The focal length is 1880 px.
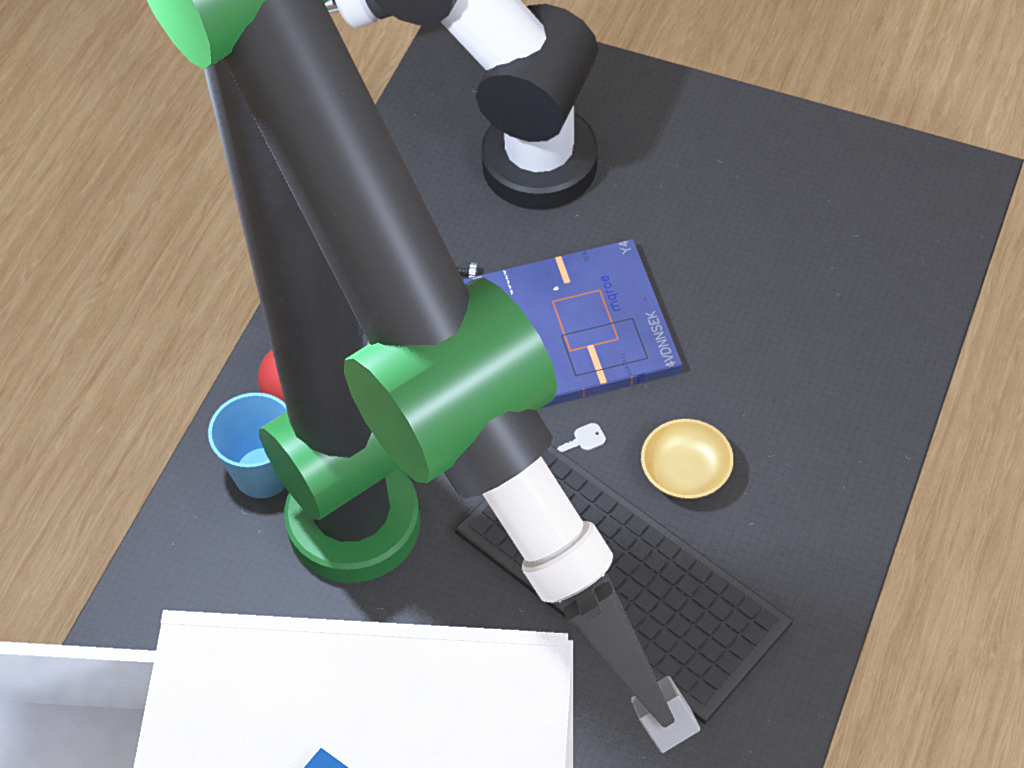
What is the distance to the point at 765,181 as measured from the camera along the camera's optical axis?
2.02 m

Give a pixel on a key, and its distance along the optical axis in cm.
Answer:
(585,438), 184.9 cm

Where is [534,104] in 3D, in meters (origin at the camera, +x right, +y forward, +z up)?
(0.022, 1.879, 0.279)

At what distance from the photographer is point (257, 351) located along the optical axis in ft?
6.30

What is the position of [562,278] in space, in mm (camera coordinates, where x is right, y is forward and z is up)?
(52, 1941, 109)

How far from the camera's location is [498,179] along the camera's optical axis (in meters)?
1.99

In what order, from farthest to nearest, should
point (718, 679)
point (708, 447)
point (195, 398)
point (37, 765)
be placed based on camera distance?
point (195, 398), point (708, 447), point (718, 679), point (37, 765)

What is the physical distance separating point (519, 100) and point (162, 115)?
1371mm

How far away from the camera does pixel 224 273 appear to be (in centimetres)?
293.0

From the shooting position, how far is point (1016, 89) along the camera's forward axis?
309.2 cm

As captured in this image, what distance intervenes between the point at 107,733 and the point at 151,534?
0.51 m

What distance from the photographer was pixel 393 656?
3.994ft

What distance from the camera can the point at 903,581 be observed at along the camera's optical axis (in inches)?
102.63

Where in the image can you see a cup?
(245,443)

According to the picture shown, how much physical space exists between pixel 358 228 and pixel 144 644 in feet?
2.28

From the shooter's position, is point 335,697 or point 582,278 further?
point 582,278

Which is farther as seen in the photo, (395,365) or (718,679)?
(718,679)

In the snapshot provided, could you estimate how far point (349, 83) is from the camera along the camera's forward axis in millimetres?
1188

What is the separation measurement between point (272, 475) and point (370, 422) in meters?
0.54
